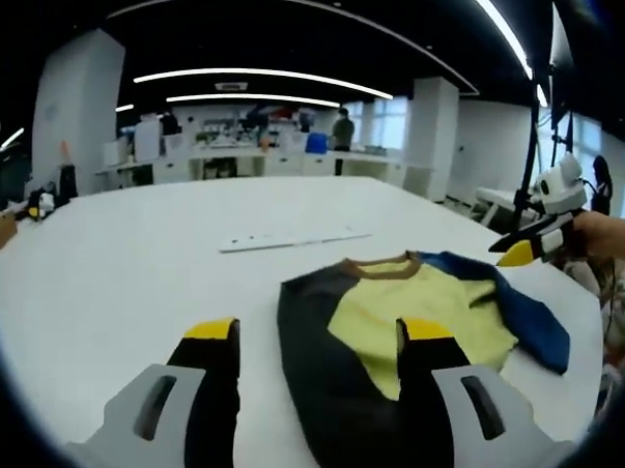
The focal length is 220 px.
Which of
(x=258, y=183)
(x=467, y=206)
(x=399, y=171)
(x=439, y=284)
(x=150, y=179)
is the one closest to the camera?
(x=439, y=284)

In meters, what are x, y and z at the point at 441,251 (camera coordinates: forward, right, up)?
(0.390, 0.259, -0.036)

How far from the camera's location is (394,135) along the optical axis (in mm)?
4350

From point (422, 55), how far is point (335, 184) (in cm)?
367.0

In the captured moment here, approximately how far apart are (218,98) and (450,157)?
546.5cm

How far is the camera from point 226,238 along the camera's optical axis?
373mm

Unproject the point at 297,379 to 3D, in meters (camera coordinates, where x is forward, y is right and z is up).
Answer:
(0.139, -0.011, -0.110)

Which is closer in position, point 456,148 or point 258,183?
point 258,183

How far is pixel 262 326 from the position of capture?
0.207m

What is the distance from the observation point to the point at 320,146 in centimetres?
235.1

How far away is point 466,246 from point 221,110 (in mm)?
5824

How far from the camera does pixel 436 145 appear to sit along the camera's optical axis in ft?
10.541

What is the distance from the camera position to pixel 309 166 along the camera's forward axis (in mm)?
2305

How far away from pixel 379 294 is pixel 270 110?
5.642 metres

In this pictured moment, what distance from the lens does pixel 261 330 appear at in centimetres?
20.3

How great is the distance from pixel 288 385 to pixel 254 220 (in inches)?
14.50

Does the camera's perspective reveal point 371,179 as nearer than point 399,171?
Yes

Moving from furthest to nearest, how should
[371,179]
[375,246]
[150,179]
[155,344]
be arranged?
[150,179], [371,179], [375,246], [155,344]

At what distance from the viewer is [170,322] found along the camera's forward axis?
0.187 meters

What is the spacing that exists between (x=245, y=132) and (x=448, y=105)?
179.94 inches

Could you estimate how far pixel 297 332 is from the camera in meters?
0.173

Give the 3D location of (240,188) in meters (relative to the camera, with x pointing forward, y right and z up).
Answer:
(0.704, -0.241, 0.151)

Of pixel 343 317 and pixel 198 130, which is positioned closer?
pixel 343 317
